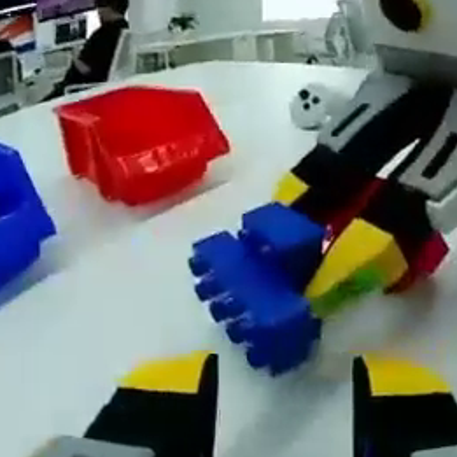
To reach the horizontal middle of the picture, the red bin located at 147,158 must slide right.
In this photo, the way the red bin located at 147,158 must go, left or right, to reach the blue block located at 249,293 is right.
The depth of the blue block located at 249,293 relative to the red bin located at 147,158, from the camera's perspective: closer.
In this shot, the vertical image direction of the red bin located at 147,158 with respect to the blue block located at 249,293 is up.
